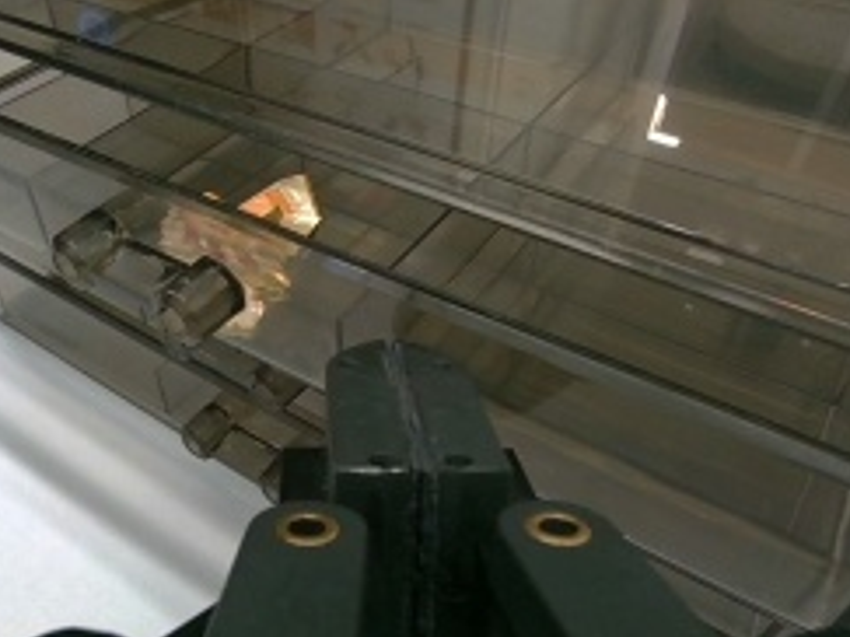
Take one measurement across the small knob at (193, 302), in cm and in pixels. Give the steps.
Physical span ≈ 1.2 cm
Endpoints: (164, 273), (218, 327)
Span in pixels = √((218 − 164)² + (327 − 273)²) = 76 px
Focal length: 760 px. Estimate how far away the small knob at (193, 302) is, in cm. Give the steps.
Depth = focal length × physical span / span in pixels = 760 × 1.2 / 76 = 12.0 cm
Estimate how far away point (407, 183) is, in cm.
8.8
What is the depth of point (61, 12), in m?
0.208
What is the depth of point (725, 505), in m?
0.082
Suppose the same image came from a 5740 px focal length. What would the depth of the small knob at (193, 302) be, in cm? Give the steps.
Depth = focal length × physical span / span in pixels = 5740 × 1.2 / 76 = 90.6 cm
